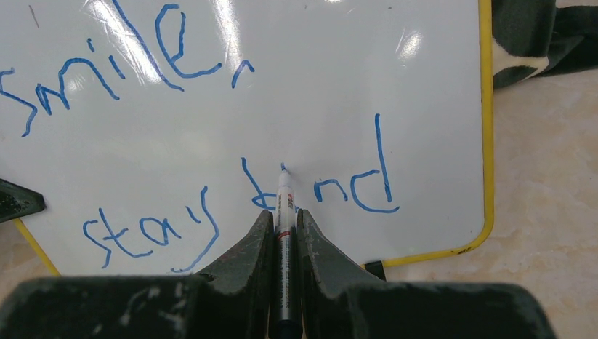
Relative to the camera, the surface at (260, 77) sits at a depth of 188 mm.
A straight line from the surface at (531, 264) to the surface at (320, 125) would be 206 mm long.
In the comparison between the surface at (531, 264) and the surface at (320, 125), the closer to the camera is the surface at (320, 125).
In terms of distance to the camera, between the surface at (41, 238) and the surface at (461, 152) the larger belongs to the surface at (41, 238).
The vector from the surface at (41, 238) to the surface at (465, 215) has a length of 326 mm.
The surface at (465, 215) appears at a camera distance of 218 mm.
